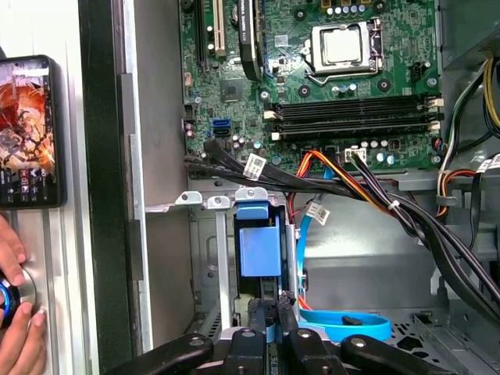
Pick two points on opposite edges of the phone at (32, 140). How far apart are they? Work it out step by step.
Real size ≈ 16.6 cm
Endpoints: (32, 56), (32, 208)
Size in the image = 208 - 56 = 152 px
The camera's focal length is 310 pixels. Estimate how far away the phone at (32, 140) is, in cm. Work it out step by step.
Depth = focal length * real size / size in the image = 310 * 16.6 / 152 = 33.9 cm
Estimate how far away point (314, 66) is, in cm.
29.4
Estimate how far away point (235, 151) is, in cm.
30.5
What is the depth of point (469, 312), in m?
0.26
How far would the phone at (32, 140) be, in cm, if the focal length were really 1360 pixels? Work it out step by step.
Depth = focal length * real size / size in the image = 1360 * 16.6 / 152 = 148.5 cm
